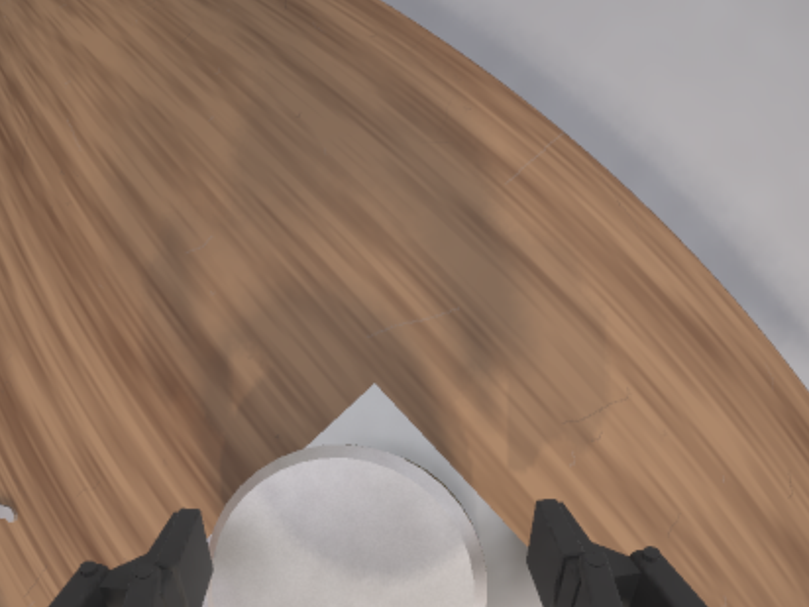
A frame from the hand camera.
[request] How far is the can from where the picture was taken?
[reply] 14.8 cm
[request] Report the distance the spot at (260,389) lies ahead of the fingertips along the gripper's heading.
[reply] 6.3 cm
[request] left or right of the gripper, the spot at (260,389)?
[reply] left
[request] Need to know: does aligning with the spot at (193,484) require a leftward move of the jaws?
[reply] yes
